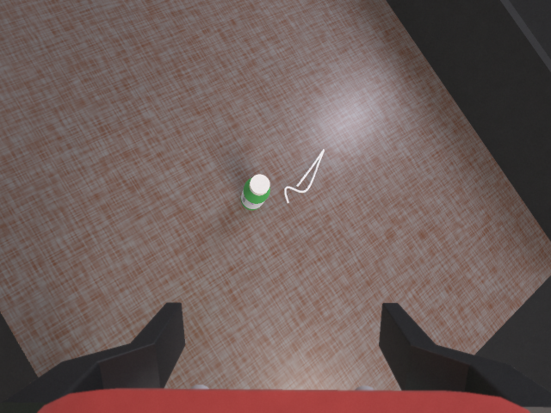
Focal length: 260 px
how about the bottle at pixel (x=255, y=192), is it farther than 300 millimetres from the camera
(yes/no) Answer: yes
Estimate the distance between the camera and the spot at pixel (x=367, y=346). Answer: I'd say 497 millimetres.
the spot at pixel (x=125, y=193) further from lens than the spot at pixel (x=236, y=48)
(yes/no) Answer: no
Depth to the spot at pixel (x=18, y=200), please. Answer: Close to 426 millimetres.
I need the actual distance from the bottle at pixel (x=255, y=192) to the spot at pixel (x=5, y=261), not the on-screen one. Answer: It's about 410 millimetres.
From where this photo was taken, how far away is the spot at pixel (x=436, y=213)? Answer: The spot at pixel (x=436, y=213) sits about 576 millimetres away.
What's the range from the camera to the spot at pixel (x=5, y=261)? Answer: Roughly 409 millimetres from the viewpoint.
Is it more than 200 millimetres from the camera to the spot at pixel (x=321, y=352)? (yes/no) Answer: yes
